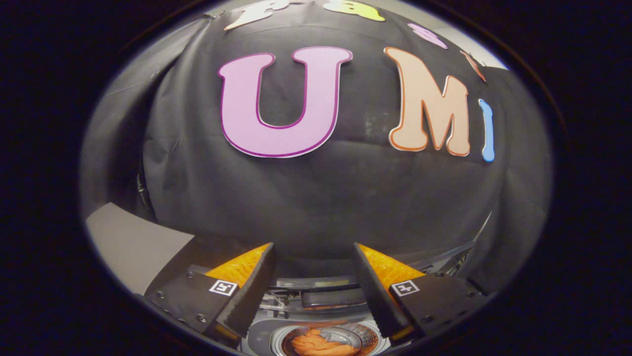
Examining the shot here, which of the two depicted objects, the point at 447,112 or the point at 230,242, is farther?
the point at 230,242

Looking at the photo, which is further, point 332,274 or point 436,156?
point 332,274

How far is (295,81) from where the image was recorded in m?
0.255

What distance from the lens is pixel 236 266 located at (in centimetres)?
9.3

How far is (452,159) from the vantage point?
0.321m

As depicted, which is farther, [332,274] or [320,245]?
[332,274]

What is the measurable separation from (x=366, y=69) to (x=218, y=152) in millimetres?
385

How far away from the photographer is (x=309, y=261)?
1.379 feet

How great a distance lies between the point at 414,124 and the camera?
0.895 feet

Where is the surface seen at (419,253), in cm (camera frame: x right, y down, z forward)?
(34.3, 27.3, 43.2)

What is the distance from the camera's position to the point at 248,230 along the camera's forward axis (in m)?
0.389

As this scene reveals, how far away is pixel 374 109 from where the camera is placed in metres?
0.271

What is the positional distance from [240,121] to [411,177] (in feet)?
1.337

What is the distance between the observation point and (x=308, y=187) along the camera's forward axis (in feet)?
1.126

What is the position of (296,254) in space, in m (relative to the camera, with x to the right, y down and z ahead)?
(-0.064, 0.226, 0.410)

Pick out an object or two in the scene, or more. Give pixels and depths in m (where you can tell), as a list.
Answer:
- washing machine [261,333]
- raised lid [332,296]
- black cloth wall [316,198]: 0.351 m
- orange garment [318,344]

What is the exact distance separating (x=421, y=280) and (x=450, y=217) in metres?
0.498

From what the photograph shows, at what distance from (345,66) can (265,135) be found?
9.12 inches
